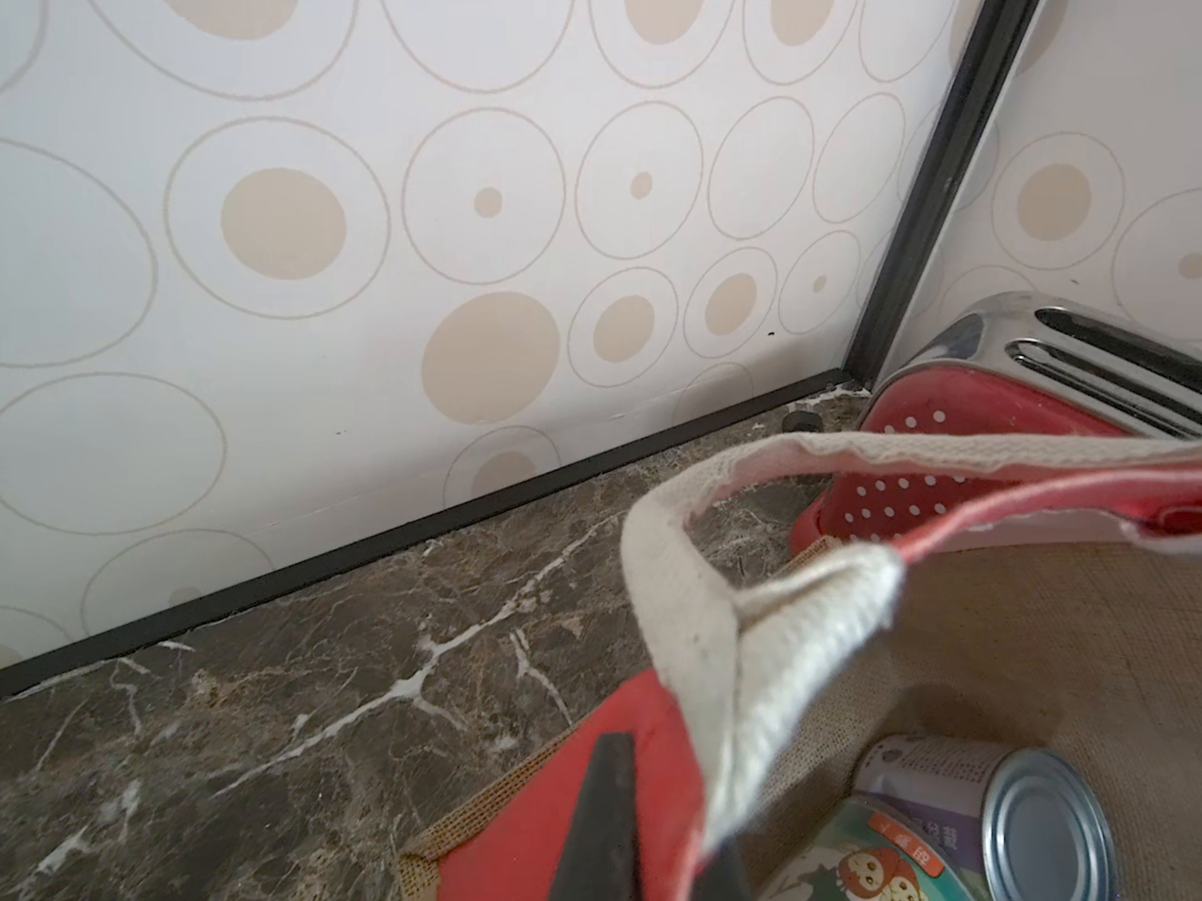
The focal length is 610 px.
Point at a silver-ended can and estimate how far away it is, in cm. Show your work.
Pixel: (1001, 803)
Endpoints: (958, 875), (1068, 764)
Size in pixels = sqrt((1068 - 958)^2 + (875 - 764)^2) = 156 px
Physical size ≈ 6.7 cm
Depth = focal length * physical size / size in pixels = 610 * 6.7 / 156 = 26.2 cm
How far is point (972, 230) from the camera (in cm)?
58.6
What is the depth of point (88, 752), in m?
0.319
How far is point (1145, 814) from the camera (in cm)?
25.4
